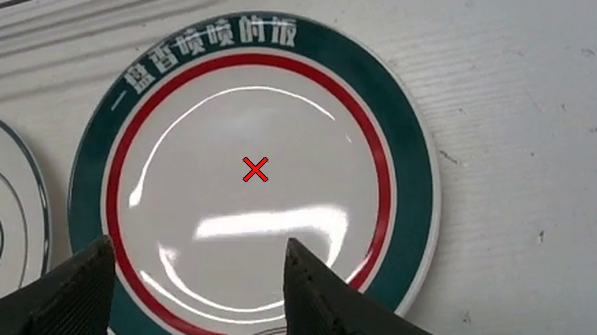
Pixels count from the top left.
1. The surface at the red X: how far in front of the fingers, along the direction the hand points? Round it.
11cm
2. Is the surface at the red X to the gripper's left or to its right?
right
